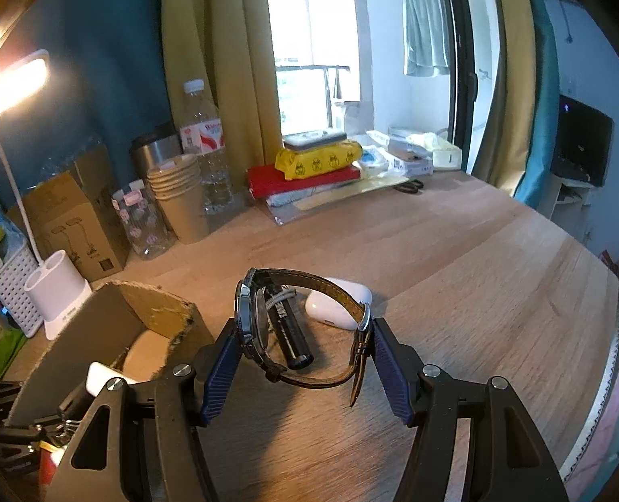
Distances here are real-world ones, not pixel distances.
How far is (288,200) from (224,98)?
21.0 centimetres

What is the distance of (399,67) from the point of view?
1742mm

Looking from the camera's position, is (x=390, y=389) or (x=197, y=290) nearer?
(x=390, y=389)

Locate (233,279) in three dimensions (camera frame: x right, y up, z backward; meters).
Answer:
(-0.083, -0.031, -0.262)

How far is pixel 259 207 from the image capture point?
39.2cm

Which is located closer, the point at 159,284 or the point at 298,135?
the point at 159,284

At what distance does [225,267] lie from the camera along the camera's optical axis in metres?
0.279

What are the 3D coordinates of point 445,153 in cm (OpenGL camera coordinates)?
(28.5, 20.5, -43.6)

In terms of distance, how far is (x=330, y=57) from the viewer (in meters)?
1.695

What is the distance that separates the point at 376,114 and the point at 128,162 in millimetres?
2236

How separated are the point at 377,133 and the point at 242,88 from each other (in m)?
0.282

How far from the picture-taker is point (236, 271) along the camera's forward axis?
27.2 cm

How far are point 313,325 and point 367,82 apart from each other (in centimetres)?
229.6

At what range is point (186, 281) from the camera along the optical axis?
265mm

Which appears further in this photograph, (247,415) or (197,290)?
(197,290)

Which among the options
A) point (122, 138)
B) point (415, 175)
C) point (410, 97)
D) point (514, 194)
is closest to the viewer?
point (122, 138)

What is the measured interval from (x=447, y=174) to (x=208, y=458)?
0.576 m

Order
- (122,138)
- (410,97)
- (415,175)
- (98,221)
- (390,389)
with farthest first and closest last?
(410,97)
(415,175)
(122,138)
(98,221)
(390,389)

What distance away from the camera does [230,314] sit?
0.727ft

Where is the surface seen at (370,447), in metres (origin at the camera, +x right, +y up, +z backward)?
(0.040, -0.126, -0.119)

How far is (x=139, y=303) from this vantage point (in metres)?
0.176

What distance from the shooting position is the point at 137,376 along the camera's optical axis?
0.522ft

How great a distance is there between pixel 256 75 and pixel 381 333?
0.421m
